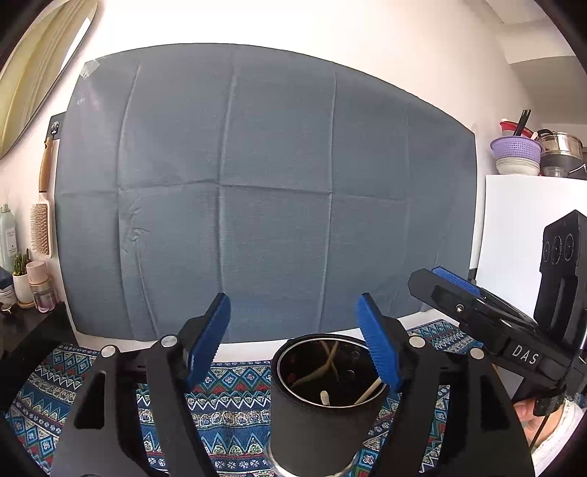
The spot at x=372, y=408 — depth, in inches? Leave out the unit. 5.0
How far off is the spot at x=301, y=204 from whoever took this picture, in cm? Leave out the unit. 40.7
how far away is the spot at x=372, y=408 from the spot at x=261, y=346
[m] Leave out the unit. 0.333
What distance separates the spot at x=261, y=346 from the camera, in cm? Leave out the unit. 42.2
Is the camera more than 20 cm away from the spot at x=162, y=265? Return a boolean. true
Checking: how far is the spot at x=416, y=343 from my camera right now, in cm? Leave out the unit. 7.1
